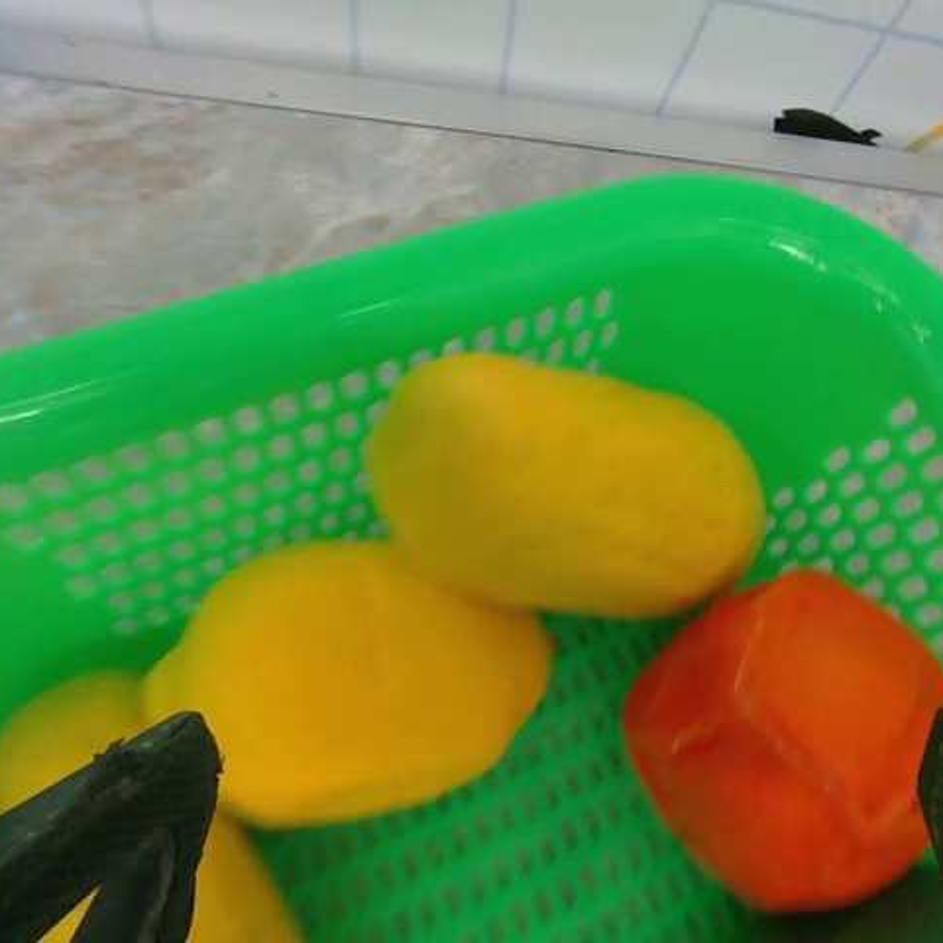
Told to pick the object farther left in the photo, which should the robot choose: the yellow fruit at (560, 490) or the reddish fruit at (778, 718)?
the yellow fruit
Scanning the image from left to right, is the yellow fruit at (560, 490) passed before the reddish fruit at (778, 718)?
yes
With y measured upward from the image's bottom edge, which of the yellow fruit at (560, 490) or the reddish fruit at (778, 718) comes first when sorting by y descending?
the yellow fruit
